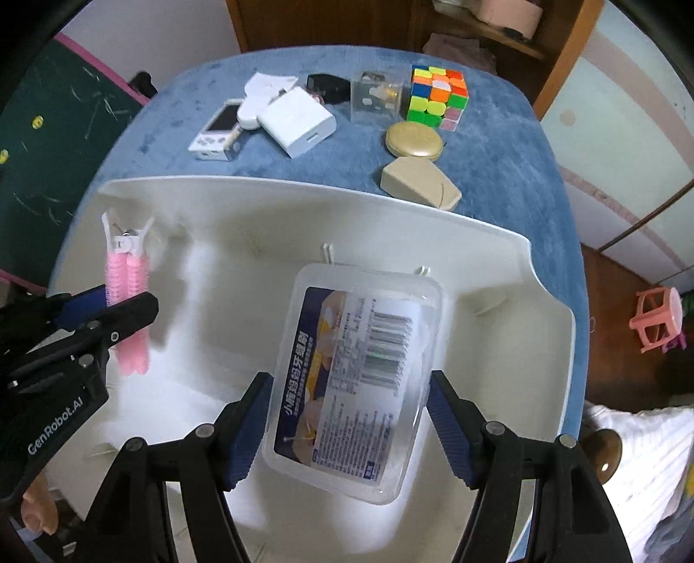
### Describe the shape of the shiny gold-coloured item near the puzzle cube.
Round and flattened

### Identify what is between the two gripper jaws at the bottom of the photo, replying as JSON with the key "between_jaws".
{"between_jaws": "clear plastic container with a printed label"}

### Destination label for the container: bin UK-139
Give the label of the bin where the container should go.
The container should go in bin UK-139.

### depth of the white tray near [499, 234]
10.1 cm

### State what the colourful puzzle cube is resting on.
The puzzle cube is resting on a blue cloth-like surface.

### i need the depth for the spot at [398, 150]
20.1 cm

